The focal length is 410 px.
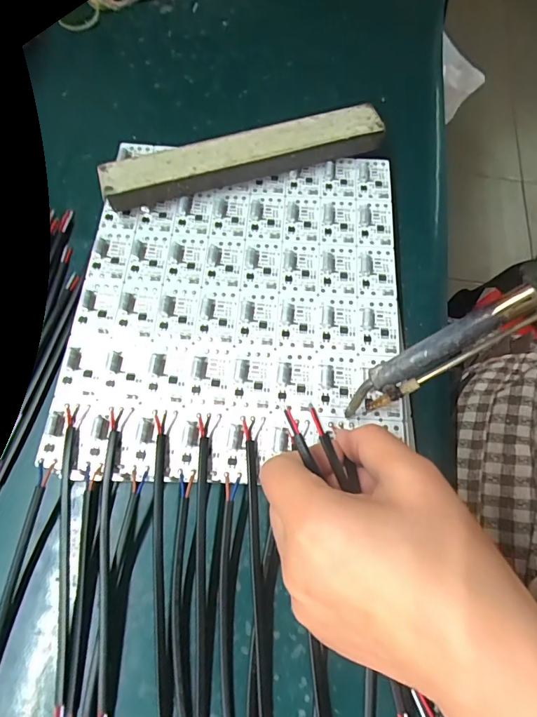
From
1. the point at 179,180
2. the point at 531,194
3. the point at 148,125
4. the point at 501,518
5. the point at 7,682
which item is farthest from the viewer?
the point at 531,194

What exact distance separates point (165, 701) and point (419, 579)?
0.487 feet

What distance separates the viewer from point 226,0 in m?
0.401

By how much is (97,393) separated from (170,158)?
163 mm

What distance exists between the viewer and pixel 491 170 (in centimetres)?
122.5

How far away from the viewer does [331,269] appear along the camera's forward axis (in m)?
0.272

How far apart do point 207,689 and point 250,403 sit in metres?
0.145

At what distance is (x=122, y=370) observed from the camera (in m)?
0.246

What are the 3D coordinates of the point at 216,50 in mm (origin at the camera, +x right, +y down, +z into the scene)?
(-48, -285, 377)

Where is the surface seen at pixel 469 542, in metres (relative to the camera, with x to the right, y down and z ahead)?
(0.073, 0.066, 0.147)

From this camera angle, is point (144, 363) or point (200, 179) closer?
point (144, 363)

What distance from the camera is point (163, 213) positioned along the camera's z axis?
288 mm

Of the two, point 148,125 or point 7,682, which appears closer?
point 7,682

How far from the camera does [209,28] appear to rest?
0.382 meters

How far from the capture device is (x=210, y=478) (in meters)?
0.225

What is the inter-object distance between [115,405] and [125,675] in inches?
5.39

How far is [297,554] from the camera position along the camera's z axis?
0.512 ft

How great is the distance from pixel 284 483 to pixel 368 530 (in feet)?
0.130

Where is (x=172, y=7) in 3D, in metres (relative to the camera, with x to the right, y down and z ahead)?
(-0.093, -0.339, 0.392)

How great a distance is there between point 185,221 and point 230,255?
42mm

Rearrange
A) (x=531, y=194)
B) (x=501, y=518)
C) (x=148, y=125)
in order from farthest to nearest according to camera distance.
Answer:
(x=531, y=194) → (x=148, y=125) → (x=501, y=518)

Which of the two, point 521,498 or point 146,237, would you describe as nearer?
point 521,498

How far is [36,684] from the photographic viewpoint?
202mm
